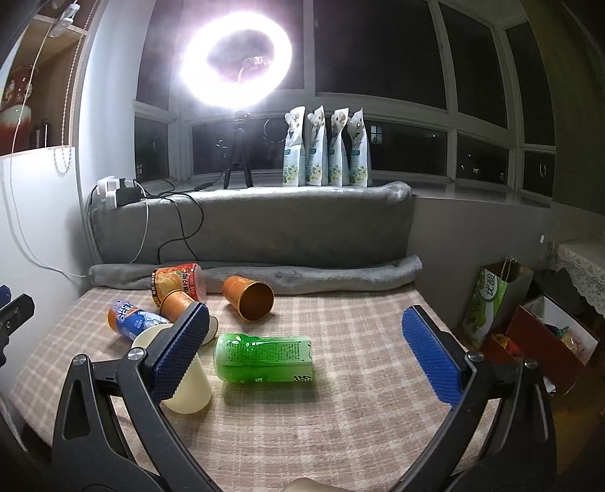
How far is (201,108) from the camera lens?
1.004 metres

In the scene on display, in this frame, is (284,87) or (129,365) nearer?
(129,365)

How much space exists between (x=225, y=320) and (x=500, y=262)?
2.505 feet

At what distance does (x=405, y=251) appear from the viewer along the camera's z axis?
1.636ft

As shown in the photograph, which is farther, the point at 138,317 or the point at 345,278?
the point at 345,278

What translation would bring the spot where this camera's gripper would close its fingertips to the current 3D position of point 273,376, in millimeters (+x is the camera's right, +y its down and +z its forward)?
(-37, 121, 105)

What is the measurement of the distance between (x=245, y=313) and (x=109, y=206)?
1.396 feet

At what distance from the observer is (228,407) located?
209 mm

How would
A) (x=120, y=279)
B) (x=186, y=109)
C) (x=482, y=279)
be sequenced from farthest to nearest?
1. (x=186, y=109)
2. (x=482, y=279)
3. (x=120, y=279)

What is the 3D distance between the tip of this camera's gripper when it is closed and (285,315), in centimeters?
28.1

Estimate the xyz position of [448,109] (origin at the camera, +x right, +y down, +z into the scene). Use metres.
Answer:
(0.884, -0.797, 1.060)

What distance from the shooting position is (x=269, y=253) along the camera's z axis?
48.2 cm

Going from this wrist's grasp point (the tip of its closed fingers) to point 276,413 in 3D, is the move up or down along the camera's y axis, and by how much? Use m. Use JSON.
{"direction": "down", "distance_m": 0.159}

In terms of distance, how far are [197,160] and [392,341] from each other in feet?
4.120

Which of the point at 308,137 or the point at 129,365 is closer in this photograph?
the point at 129,365

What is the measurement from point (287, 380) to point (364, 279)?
25.6 cm

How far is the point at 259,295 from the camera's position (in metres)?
0.395

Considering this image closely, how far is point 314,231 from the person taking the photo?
1.548 feet

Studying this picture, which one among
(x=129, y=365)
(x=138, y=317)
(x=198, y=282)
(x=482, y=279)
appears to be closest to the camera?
(x=129, y=365)

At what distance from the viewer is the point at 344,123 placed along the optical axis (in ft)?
1.827

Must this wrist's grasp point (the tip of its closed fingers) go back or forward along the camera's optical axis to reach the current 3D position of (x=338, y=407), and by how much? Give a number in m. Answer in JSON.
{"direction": "forward", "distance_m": 0.083}

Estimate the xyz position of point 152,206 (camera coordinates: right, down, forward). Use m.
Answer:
(-0.339, -0.073, 0.439)

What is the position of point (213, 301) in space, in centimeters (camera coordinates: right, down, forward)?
(-18.0, 12.3, 42.5)

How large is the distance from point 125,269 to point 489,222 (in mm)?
941

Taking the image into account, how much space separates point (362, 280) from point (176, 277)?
346mm

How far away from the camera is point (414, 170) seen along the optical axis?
1.213m

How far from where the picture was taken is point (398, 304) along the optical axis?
40.2cm
